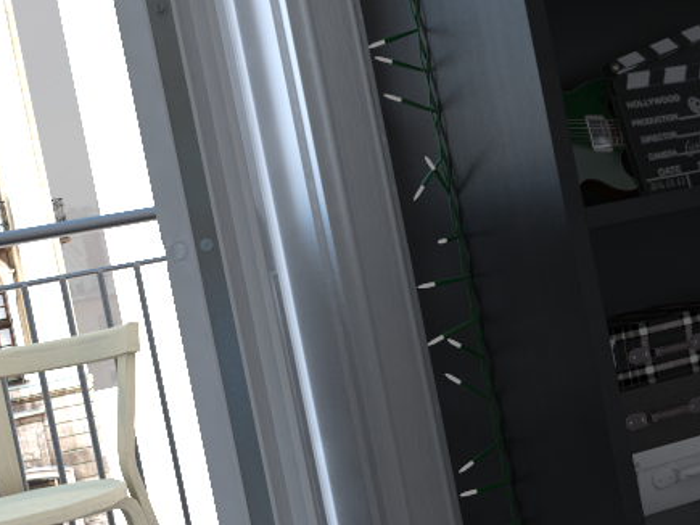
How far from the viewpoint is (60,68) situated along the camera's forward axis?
4468 cm

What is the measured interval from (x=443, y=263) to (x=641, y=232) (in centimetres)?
30

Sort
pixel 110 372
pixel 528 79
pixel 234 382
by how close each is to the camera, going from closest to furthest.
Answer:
pixel 234 382, pixel 528 79, pixel 110 372

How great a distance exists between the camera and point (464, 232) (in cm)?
143

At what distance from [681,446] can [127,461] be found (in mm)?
1447

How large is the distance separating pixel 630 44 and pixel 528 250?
18.4 inches

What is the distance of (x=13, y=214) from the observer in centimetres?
2360

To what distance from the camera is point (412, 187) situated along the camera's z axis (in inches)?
59.9

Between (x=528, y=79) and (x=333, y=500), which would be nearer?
(x=528, y=79)

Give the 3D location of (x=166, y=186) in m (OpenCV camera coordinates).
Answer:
(-0.14, -0.06, 1.11)

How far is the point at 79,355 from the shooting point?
2760 millimetres

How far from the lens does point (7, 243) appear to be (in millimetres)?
3627

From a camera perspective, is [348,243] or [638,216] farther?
[348,243]

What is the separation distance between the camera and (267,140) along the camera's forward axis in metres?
1.66

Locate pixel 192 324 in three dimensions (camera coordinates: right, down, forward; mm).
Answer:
(-122, 48, 1107)

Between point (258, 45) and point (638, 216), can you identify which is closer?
point (638, 216)

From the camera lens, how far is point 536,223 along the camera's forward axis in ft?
4.25

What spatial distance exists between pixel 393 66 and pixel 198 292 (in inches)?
19.4

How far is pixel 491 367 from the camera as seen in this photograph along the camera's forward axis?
4.69ft

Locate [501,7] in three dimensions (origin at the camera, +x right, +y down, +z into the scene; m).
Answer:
(0.14, -0.23, 1.28)

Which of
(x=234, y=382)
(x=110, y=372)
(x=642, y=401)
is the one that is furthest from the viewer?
(x=110, y=372)

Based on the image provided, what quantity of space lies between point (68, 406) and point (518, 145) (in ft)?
75.4

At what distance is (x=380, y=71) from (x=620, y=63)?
10.8 inches
